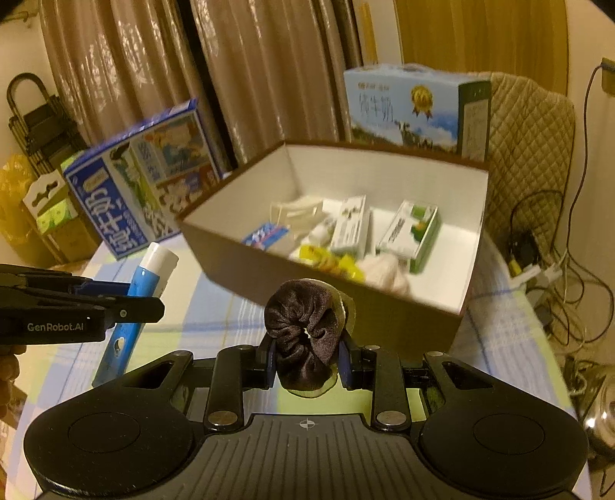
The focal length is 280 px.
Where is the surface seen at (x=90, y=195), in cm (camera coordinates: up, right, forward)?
(13.2, -40.1, 41.1)

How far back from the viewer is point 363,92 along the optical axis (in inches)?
19.50

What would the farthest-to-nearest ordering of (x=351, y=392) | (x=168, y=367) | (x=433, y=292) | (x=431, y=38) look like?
(x=431, y=38) → (x=433, y=292) → (x=351, y=392) → (x=168, y=367)

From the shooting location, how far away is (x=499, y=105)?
477 millimetres

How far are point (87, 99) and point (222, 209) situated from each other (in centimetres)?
182.7

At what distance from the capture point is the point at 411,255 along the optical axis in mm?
338

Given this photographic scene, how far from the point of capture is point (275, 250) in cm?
41.0

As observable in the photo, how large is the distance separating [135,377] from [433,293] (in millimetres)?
332

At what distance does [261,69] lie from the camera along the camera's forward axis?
3.929 ft

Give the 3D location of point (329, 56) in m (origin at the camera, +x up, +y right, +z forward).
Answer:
(0.998, 0.107, 1.102)

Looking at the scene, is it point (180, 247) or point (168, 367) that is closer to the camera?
point (168, 367)

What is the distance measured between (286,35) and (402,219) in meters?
1.327

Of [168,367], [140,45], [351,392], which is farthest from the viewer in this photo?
[140,45]

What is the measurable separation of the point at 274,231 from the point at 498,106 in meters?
0.588

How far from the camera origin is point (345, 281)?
218mm

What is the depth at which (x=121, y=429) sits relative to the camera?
4.6cm

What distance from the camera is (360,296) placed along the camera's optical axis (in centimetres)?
21.9

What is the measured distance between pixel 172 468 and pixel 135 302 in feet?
0.540

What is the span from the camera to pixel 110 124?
134.9 cm

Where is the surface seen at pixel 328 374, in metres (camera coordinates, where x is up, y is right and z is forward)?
(-0.047, 0.010, 0.120)

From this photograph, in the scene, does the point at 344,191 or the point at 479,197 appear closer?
the point at 479,197

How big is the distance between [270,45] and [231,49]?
209 millimetres

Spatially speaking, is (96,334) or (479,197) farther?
(479,197)
